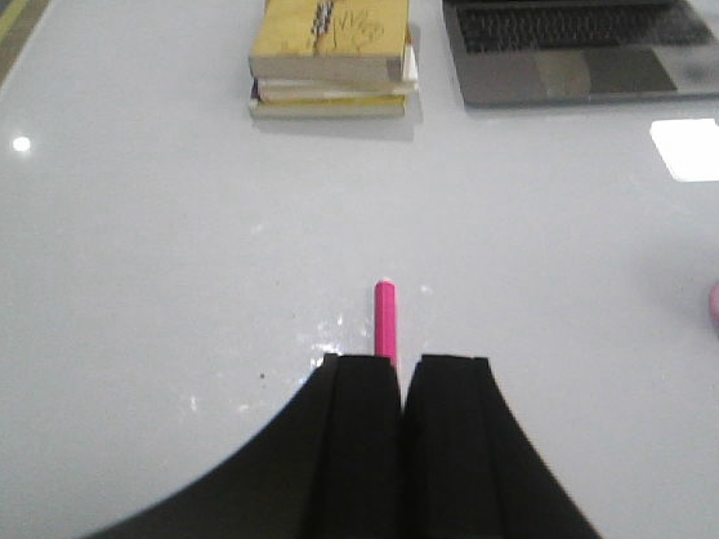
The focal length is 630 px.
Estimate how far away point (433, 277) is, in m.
0.498
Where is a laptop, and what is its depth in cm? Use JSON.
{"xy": [535, 40], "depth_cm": 70.6}
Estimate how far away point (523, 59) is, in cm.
68.1
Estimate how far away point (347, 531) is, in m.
0.073
